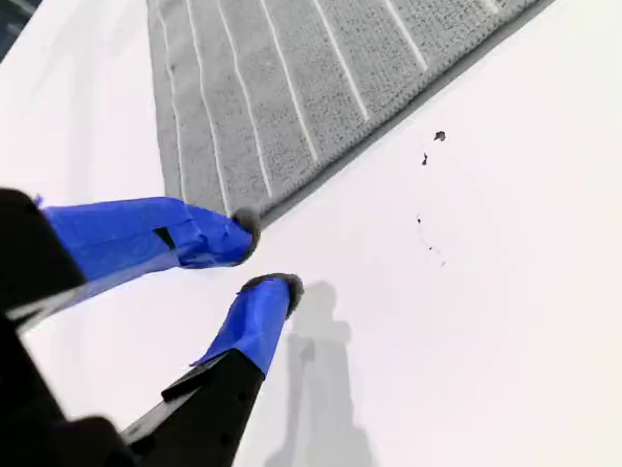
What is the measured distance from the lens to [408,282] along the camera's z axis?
130mm

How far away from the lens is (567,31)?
0.124 metres

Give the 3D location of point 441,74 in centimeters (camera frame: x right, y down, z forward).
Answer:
(4.0, -4.9, 14.6)

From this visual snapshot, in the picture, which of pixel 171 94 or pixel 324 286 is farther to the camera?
pixel 171 94

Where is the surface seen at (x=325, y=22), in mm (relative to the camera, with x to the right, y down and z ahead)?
(6, -84, 189)

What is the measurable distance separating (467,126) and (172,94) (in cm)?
17.5

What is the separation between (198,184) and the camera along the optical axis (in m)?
0.210

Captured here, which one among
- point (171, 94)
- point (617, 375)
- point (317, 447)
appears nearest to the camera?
point (617, 375)

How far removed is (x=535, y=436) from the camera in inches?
3.97

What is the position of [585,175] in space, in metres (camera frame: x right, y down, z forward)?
(0.065, -0.014, 0.110)

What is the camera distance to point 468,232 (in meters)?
0.124

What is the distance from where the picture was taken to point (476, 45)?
0.140 metres

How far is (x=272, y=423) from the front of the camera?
143 millimetres

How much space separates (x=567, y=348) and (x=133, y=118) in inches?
10.03

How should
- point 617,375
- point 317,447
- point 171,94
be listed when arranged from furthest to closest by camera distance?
1. point 171,94
2. point 317,447
3. point 617,375

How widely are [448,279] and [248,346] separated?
0.055 meters

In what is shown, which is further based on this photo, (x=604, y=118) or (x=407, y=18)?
(x=407, y=18)

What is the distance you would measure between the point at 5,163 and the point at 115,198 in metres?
0.225

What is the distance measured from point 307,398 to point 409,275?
0.154ft

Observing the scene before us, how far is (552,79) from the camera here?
0.404 feet

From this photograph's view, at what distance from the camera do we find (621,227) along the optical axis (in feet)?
0.337

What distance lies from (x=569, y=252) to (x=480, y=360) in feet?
0.106
